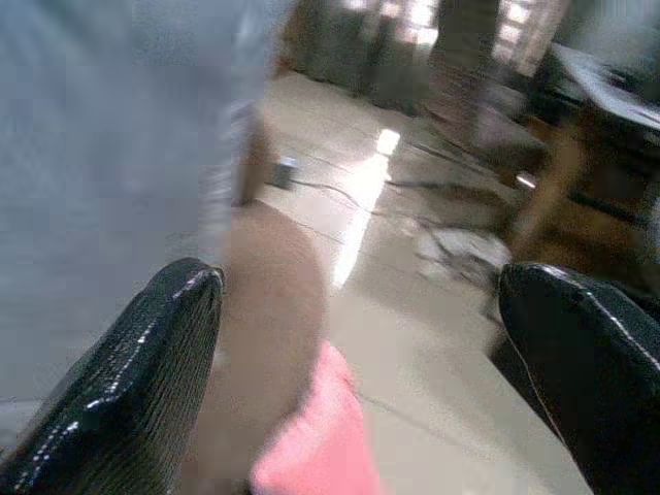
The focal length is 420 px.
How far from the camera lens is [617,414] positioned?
0.07m

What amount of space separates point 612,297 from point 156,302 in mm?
81

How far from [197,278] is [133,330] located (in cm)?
1.9

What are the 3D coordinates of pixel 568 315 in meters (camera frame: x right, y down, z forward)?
(0.045, 0.013, 0.078)

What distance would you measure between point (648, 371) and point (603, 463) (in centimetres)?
2.1

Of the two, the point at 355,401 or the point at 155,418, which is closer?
the point at 155,418

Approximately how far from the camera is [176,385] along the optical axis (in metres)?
0.07

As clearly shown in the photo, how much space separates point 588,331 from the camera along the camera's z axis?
73mm

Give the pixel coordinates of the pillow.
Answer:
[104,155]

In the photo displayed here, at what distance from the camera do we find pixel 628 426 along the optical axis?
65mm

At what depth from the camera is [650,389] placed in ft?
0.20

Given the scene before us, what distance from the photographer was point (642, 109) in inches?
37.77

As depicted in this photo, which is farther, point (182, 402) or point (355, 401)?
point (355, 401)

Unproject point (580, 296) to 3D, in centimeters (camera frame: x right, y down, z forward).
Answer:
(4.6, 1.0, 7.6)

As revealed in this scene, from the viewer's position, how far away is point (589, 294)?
7.5 cm

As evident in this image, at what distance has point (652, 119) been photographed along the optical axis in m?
0.91

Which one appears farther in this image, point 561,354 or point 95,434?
point 561,354

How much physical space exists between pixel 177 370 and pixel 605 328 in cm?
7.3
